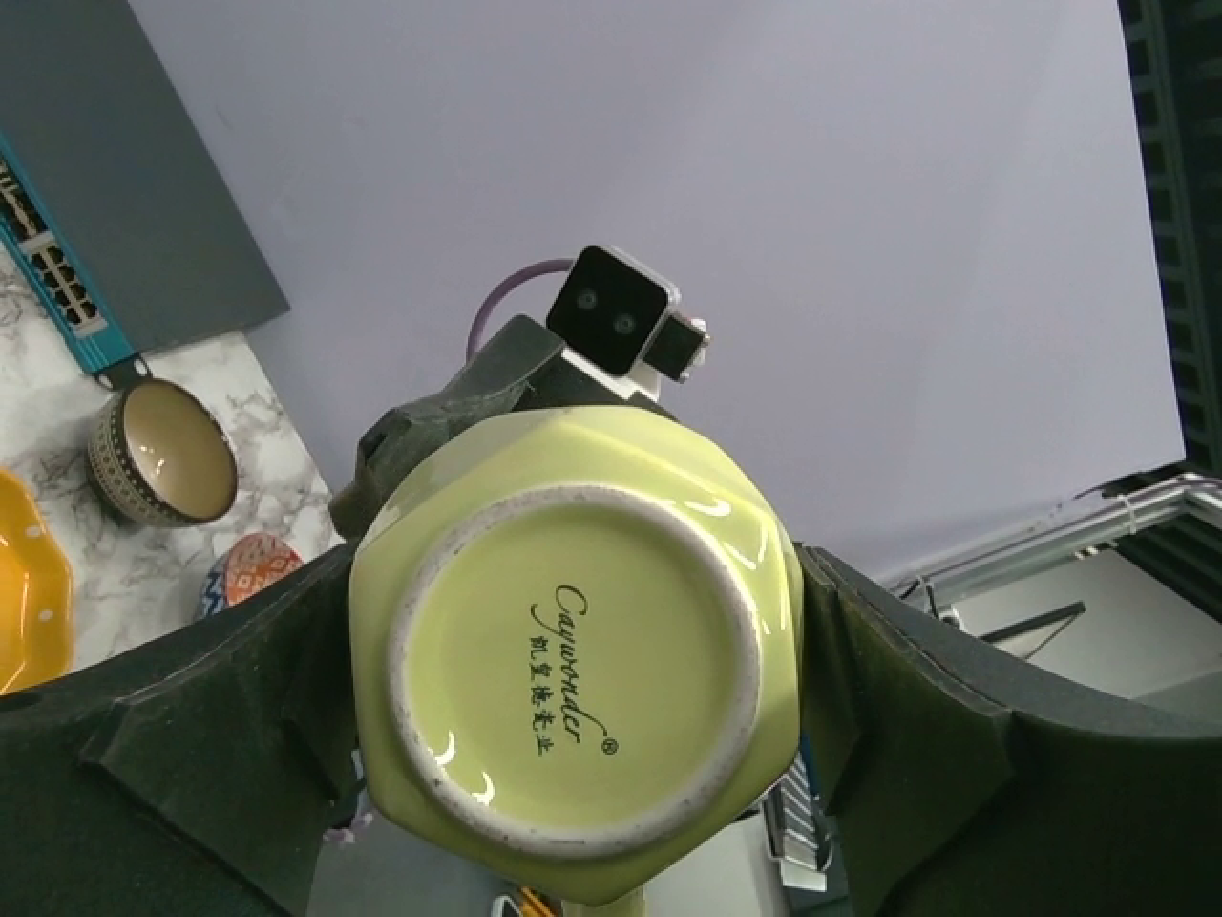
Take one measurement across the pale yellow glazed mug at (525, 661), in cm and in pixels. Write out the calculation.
True size ≈ 6.0 cm
Opposite edges: (354, 661), (797, 661)
Size in pixels = 797 - 354 = 443 px
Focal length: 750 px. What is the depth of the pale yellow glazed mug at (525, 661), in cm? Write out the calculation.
Distance from the camera = focal length · true size / size in pixels = 750 · 6.0 / 443 = 10.2 cm
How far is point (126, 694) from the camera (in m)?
0.076
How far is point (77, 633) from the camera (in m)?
0.473
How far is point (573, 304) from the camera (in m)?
0.300
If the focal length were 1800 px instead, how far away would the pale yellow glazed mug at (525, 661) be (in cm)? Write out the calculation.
Distance from the camera = focal length · true size / size in pixels = 1800 · 6.0 / 443 = 24.4 cm
